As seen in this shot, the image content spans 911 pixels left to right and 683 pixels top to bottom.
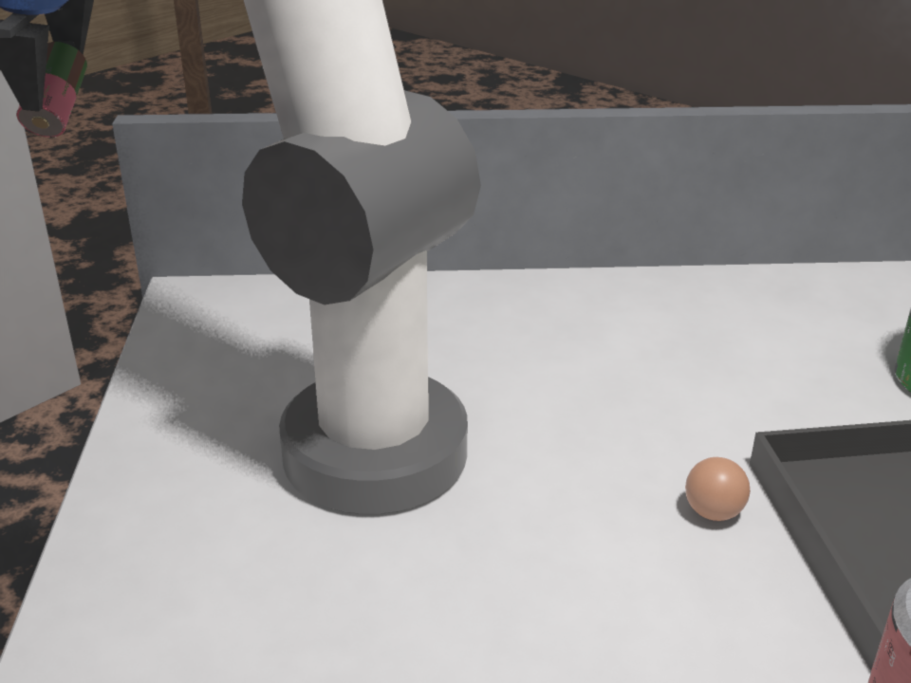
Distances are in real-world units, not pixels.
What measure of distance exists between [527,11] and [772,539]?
135.92 inches

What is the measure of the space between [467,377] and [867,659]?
350 mm

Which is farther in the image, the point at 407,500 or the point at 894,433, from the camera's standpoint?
the point at 894,433

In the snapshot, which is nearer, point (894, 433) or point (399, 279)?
point (399, 279)

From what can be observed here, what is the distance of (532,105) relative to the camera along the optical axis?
353.9 cm

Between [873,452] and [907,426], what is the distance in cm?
2.9

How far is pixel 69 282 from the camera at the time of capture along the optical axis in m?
2.48

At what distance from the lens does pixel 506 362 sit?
0.82m

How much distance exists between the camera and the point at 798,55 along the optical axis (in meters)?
3.23

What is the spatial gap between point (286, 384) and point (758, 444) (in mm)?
345

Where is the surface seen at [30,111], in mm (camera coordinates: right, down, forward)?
(-293, -159, 726)

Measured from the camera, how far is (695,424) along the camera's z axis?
0.76 meters

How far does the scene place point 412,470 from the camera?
0.66 meters

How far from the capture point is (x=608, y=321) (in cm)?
87.8

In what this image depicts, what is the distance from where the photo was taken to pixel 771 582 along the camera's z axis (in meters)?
0.62

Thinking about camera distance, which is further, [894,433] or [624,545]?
[894,433]

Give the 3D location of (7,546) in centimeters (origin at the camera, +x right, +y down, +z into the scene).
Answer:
(-73.3, 33.6, 172.1)
